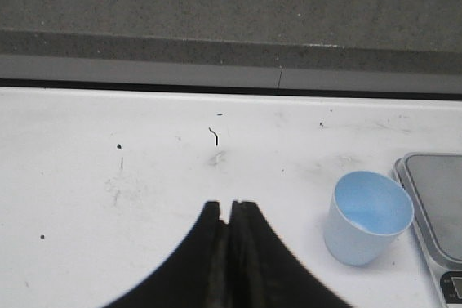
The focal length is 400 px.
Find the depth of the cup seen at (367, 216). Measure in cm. approx. 45.0 cm
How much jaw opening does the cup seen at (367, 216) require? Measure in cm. approx. 10.0 cm
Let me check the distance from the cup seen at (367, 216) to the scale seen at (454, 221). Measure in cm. approx. 8.7 cm
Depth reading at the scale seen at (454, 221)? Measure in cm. approx. 43.1 cm
